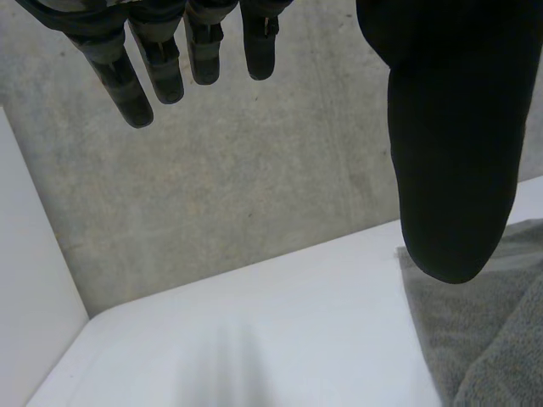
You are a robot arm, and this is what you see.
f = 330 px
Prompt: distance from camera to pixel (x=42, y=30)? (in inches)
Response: About 22.0 inches

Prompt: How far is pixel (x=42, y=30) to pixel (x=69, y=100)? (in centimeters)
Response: About 11.8 centimeters

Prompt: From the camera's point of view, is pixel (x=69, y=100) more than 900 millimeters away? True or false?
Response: False

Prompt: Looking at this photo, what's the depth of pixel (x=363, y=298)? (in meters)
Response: About 0.470 meters

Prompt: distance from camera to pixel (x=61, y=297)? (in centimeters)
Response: About 57.4 centimeters

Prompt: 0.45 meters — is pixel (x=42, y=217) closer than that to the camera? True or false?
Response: False

